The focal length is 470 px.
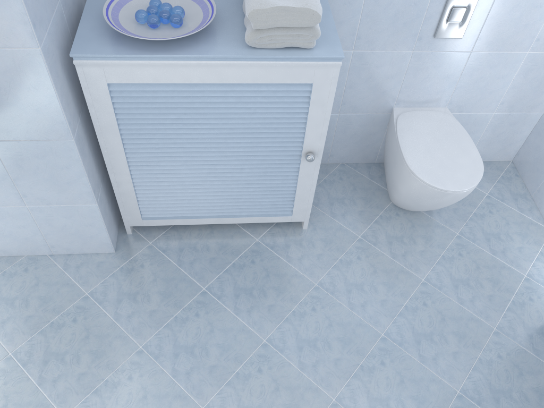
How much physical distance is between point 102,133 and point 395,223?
1.36 meters

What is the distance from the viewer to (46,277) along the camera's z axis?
1.94m

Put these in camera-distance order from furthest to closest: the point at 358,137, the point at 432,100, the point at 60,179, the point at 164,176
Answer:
the point at 358,137 → the point at 432,100 → the point at 164,176 → the point at 60,179

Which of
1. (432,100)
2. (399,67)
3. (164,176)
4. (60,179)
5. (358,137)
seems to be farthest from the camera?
(358,137)

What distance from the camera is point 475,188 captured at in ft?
7.86

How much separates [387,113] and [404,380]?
1168 millimetres

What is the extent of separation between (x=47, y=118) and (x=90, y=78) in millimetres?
178

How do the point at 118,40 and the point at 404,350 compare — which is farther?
the point at 404,350

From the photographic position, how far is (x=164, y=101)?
154 centimetres

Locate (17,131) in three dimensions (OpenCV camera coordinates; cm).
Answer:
(-79, -23, 146)

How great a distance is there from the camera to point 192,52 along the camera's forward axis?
1.41m

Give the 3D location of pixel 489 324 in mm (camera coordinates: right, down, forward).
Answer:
(891, 493, 1930)

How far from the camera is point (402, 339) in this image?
1.87 metres

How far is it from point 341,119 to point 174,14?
100 centimetres

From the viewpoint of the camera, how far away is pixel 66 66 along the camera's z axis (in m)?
1.46

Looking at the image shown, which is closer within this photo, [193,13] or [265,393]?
[193,13]

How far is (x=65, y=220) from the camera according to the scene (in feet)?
6.00

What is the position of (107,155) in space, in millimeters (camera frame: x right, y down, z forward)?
(-596, -174, 1708)

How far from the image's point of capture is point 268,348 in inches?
71.2

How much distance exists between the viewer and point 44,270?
196cm

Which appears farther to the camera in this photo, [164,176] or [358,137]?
[358,137]

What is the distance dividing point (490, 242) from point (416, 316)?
0.57 m

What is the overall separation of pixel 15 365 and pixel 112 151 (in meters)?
0.85
